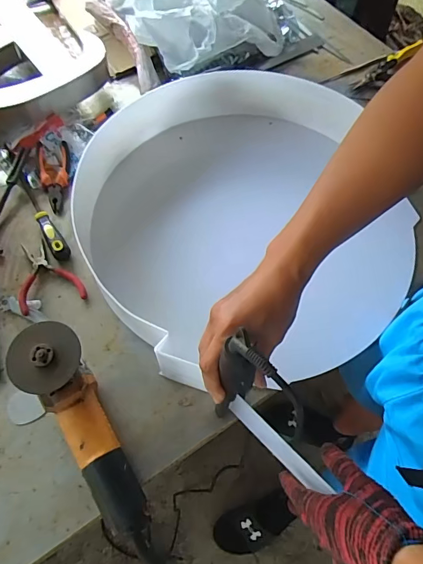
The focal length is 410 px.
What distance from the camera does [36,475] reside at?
0.550 m

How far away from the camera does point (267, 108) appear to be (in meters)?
0.840

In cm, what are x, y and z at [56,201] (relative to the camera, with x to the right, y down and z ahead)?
(-28.7, -14.9, 75.0)

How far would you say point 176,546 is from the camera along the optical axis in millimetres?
1144

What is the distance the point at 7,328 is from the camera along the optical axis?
646mm

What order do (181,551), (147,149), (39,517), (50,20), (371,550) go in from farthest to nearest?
1. (181,551)
2. (50,20)
3. (147,149)
4. (39,517)
5. (371,550)

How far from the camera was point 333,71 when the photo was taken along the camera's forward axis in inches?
37.46

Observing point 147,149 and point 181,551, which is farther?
point 181,551

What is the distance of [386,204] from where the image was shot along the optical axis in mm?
401

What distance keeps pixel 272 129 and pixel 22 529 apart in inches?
32.42

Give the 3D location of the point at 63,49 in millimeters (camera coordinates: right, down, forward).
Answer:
(-334, -525, 918)

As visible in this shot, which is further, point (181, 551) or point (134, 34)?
point (181, 551)

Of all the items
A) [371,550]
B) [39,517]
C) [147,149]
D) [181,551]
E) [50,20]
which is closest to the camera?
[371,550]

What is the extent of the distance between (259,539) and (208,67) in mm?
1212

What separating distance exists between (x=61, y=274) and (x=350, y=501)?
53.4cm

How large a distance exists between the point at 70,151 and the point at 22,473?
573mm

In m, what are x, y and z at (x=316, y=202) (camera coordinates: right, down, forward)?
(0.103, -0.078, 0.399)

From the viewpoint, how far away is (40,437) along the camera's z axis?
1.870 feet

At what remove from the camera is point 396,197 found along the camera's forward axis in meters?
0.398

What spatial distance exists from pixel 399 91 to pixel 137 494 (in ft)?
1.712

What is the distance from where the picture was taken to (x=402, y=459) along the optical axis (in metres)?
0.494

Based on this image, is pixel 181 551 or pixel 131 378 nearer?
pixel 131 378

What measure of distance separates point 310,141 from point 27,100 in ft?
1.883
